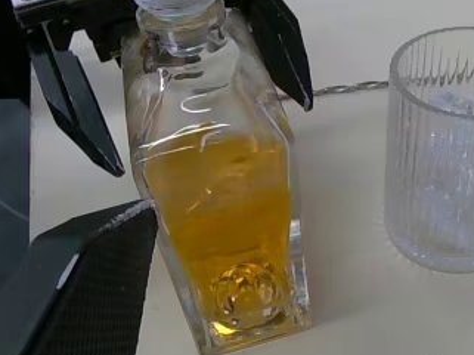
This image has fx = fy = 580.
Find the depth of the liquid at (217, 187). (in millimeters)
around 192mm
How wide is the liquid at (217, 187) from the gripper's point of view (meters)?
around 0.043m
